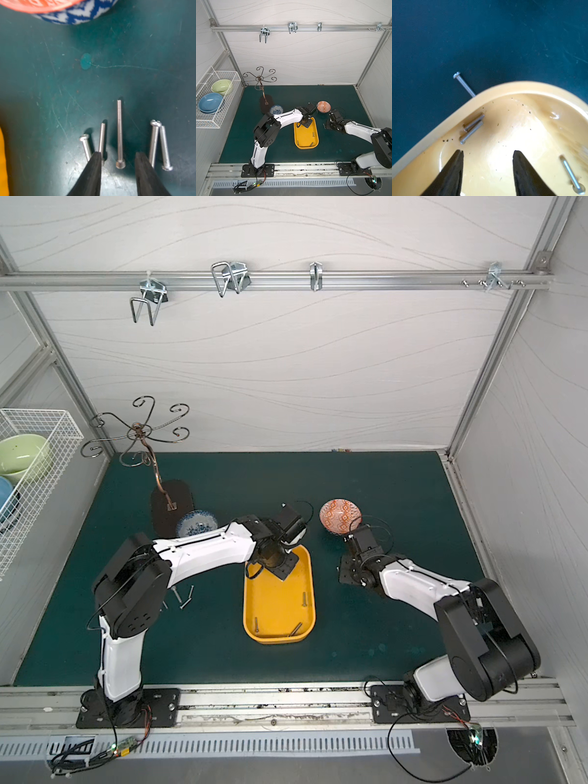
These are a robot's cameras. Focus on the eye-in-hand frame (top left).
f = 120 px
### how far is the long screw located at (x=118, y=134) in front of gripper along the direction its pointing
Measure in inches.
0.8 in

